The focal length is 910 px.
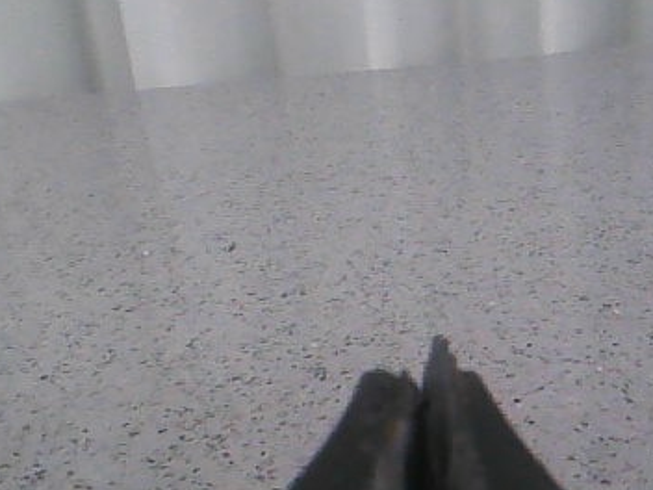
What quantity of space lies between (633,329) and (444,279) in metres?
0.079

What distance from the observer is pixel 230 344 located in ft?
1.061

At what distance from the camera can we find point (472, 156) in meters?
0.476

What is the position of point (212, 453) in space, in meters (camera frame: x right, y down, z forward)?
(-0.032, 0.059, 0.266)

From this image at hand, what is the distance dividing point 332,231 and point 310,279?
0.048 meters

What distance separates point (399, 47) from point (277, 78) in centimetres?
9.6

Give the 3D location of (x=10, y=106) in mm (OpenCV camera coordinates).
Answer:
(-233, -103, 710)

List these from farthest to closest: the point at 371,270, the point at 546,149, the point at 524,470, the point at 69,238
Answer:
the point at 546,149 > the point at 69,238 > the point at 371,270 > the point at 524,470

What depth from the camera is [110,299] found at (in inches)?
14.57

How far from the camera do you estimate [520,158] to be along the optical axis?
18.27 inches

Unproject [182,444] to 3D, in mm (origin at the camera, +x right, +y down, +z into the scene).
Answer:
(-41, 58, 273)

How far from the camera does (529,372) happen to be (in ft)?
0.922

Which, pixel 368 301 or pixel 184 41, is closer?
pixel 368 301

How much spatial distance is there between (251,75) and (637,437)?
529 mm

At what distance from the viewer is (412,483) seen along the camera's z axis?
0.100 metres

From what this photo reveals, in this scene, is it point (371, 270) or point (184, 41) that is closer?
point (371, 270)

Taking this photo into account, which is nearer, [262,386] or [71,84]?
[262,386]

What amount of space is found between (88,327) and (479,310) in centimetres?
14.5

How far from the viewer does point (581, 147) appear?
0.471 meters

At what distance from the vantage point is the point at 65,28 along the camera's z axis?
719 mm

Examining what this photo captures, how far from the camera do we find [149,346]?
330 mm

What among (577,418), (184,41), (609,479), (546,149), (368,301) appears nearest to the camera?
(609,479)

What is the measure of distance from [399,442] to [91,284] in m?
0.305
